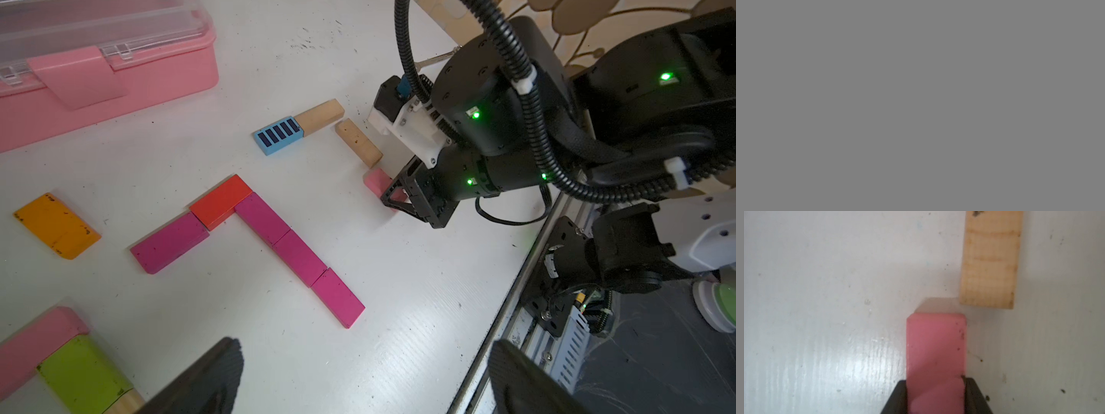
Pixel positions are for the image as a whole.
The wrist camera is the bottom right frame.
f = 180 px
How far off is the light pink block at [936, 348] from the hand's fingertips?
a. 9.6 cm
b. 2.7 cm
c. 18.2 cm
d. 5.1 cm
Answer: b
